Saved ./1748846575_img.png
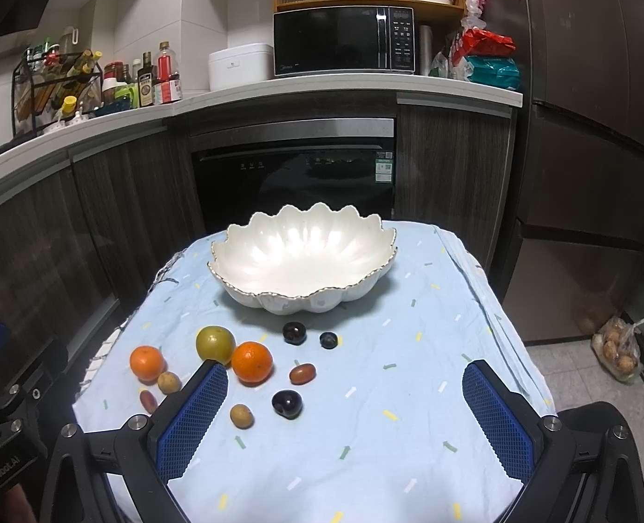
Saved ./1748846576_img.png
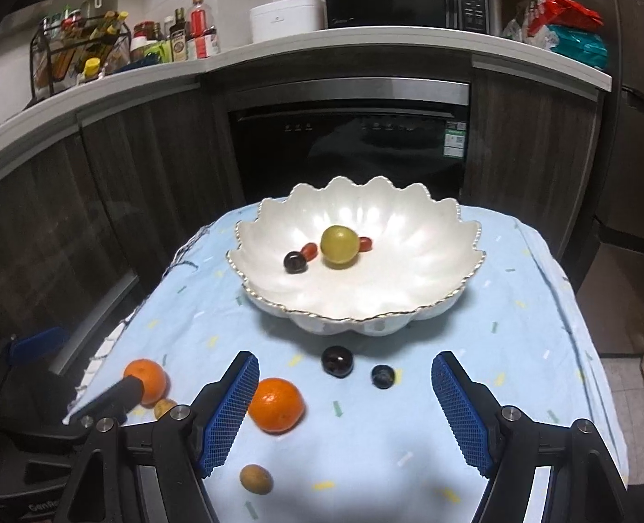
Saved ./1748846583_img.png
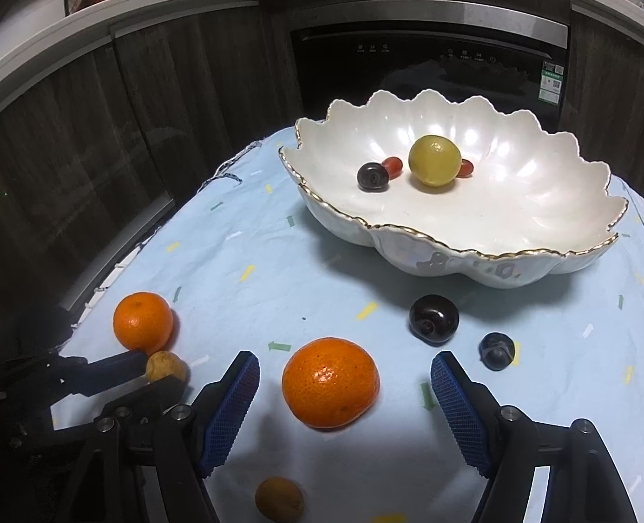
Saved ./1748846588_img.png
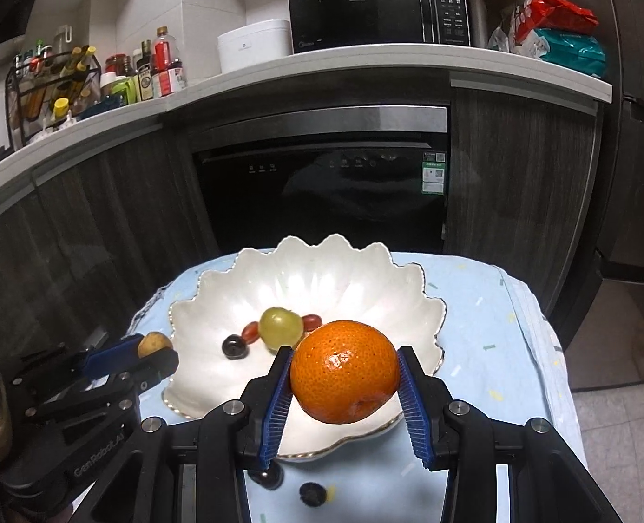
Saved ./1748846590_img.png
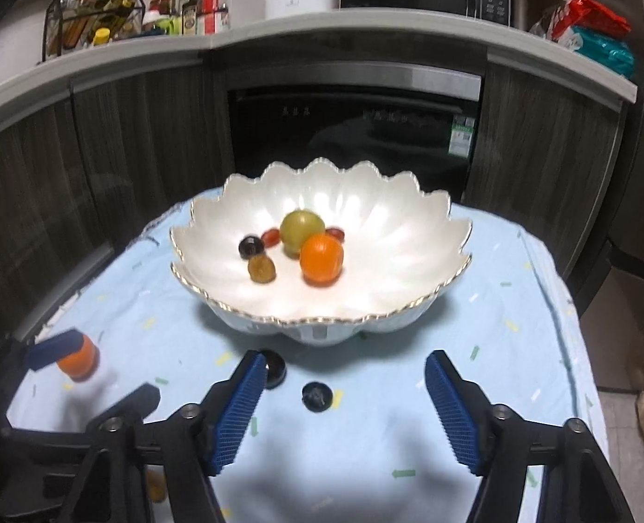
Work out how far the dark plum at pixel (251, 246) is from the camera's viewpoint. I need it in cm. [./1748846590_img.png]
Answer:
Around 29.0 cm
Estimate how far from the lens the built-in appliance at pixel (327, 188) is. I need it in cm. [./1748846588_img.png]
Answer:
Around 57.6 cm
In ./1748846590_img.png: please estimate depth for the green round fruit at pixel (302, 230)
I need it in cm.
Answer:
Around 27.8 cm
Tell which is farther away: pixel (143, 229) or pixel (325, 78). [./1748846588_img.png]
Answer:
Pixel (143, 229)
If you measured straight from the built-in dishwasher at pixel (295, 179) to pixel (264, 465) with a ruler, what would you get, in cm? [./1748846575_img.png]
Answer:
Around 67.8 cm
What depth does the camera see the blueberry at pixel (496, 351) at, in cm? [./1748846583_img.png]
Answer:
Around 12.4 cm
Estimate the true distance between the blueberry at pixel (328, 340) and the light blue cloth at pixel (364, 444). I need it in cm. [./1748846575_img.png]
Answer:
Around 12.9 cm
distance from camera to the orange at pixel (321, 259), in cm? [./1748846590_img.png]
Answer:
Around 24.6 cm
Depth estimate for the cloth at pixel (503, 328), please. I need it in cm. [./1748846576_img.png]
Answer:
Around 24.3 cm
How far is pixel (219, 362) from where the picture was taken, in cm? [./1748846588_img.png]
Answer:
Around 28.3 cm
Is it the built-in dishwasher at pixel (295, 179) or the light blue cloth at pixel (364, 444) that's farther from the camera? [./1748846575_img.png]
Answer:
The built-in dishwasher
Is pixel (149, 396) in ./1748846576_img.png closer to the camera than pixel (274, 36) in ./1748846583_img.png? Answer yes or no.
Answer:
Yes
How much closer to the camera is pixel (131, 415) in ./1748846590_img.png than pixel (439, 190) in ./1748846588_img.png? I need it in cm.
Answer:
40.0 cm
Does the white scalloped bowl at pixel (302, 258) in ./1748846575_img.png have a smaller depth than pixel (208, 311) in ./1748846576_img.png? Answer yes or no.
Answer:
No
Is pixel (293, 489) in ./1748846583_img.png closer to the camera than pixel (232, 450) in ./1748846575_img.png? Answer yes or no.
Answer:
Yes
